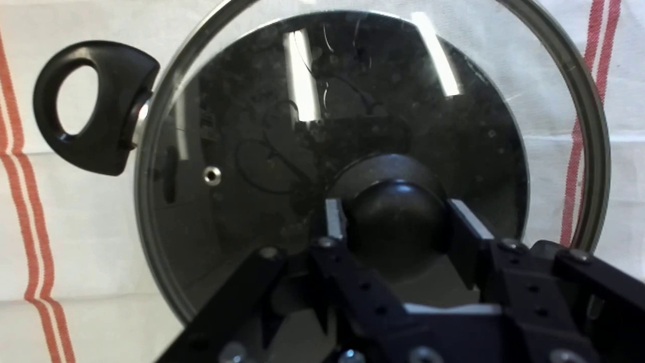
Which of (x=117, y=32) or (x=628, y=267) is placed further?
(x=628, y=267)

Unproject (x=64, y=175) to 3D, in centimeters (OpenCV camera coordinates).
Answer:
(-24.1, -0.6, 34.9)

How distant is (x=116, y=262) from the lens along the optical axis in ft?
1.23

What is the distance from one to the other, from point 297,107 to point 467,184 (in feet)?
0.34

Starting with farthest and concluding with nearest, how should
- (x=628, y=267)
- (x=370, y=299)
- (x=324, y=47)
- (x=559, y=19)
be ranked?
(x=628, y=267) > (x=559, y=19) > (x=324, y=47) > (x=370, y=299)

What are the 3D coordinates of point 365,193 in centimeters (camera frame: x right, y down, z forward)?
(1.8, 0.5, 15.5)

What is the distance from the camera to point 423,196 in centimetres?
15.3

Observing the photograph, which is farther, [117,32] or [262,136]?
[117,32]

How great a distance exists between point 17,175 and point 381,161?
14.10 inches

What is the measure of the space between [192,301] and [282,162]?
0.10 metres

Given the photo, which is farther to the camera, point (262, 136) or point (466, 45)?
point (466, 45)

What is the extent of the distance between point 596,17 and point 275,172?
309mm

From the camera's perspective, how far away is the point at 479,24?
0.32m

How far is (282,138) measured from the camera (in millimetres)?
198

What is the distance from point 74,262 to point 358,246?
0.35 m

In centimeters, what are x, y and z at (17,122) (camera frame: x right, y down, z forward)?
(-27.3, -5.3, 33.6)

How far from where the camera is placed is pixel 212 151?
19.9cm

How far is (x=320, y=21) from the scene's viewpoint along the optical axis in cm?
18.9

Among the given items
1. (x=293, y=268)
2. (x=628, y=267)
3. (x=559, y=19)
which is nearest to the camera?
(x=293, y=268)

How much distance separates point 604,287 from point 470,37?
0.877 ft

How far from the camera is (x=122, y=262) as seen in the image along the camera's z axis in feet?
1.22

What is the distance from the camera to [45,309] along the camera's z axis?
0.39 m

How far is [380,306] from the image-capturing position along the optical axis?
0.09 meters
